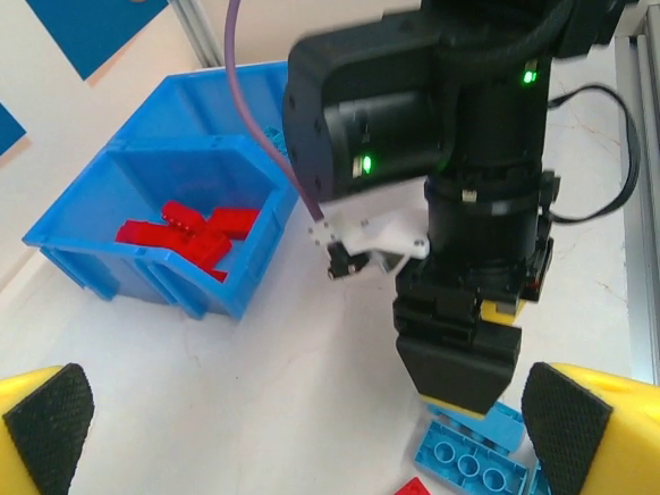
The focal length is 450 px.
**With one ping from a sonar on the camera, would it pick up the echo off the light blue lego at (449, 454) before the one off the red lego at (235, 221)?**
yes

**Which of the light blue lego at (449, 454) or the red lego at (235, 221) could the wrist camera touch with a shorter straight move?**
the light blue lego

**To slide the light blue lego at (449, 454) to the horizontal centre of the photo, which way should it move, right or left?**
left

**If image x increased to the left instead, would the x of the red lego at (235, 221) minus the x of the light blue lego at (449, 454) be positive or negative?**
positive

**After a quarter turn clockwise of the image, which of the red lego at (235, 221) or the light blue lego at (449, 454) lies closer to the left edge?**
the light blue lego

